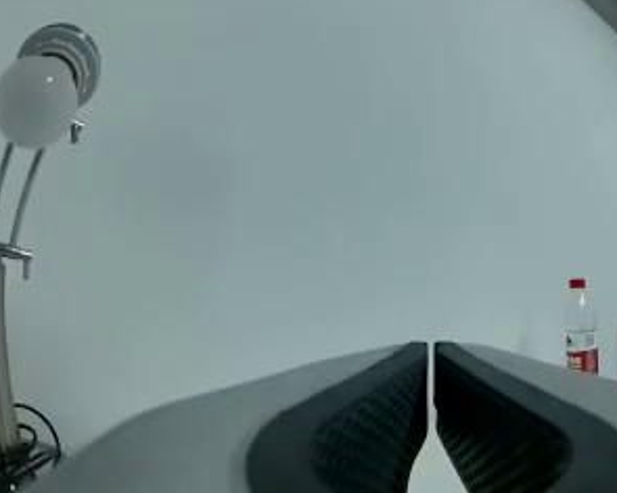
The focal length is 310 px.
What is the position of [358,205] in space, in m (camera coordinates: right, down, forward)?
(0.082, -0.068, 0.531)

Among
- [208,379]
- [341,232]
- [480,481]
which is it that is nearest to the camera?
[480,481]

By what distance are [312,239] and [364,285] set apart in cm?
11.3

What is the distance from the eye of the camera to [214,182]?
489mm

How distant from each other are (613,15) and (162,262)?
3.444 meters

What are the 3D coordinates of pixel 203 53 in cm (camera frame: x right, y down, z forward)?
(-19.8, -31.4, 50.0)

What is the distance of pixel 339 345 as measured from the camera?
0.500 m

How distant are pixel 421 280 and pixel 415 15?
0.635m

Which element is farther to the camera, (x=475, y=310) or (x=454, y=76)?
(x=454, y=76)

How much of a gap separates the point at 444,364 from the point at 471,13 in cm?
99.8

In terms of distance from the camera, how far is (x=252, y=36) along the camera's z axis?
521 millimetres

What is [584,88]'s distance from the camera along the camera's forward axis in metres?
0.788

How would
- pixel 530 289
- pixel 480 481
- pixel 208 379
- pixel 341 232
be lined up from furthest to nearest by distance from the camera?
pixel 530 289, pixel 341 232, pixel 208 379, pixel 480 481

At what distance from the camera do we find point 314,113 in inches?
20.92

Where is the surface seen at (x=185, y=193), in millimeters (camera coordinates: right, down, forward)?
(-182, -73, 479)

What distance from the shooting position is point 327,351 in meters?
0.495

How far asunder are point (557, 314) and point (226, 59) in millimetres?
900

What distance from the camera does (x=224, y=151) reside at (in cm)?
49.6

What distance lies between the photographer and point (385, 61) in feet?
1.897

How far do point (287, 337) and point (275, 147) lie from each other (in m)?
0.292

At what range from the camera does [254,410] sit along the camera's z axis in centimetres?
7.4

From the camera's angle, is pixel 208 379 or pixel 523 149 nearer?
pixel 208 379

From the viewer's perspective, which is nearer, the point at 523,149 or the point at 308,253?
the point at 308,253
